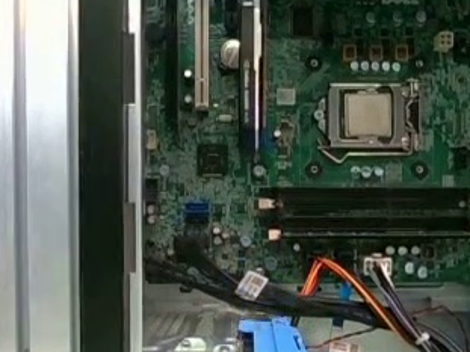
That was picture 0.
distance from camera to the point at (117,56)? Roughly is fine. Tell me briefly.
I'd say 271 millimetres.
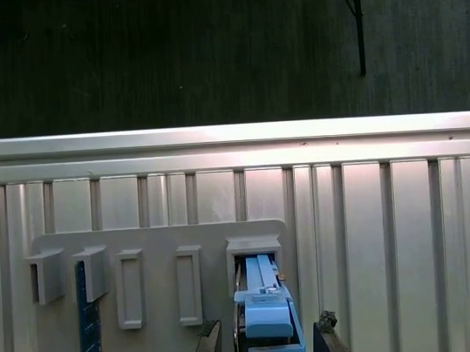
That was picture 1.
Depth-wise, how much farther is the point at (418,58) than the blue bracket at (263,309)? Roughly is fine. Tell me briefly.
My estimate is 982 millimetres.
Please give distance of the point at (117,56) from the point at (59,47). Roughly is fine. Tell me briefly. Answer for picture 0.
Approximately 196 millimetres.
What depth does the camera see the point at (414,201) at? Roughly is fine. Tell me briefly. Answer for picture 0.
It's 416 millimetres away.
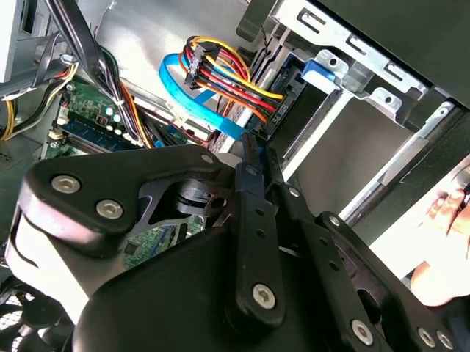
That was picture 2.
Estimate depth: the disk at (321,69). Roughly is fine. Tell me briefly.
I'd estimate 140 millimetres.
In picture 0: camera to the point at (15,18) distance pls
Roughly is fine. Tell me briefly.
448 millimetres.
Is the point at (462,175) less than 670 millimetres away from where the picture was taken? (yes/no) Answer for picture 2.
yes
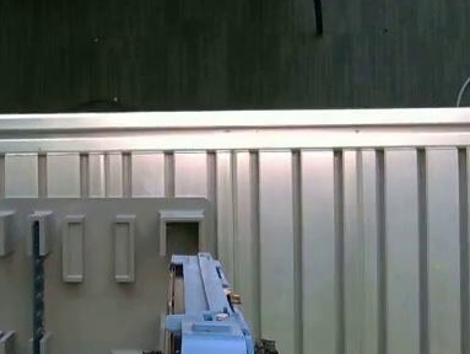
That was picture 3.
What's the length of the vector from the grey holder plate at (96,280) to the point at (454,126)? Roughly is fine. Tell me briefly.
My estimate is 368 millimetres.
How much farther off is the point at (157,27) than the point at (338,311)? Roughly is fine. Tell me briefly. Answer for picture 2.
206 millimetres more distance.
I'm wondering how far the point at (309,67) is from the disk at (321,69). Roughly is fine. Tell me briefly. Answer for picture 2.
Straight line: 6 millimetres.
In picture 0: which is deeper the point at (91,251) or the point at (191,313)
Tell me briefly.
The point at (191,313) is further away.
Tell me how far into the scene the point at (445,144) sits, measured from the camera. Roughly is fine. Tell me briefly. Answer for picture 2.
About 142 millimetres.
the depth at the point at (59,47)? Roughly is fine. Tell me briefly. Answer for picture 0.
Around 447 millimetres.
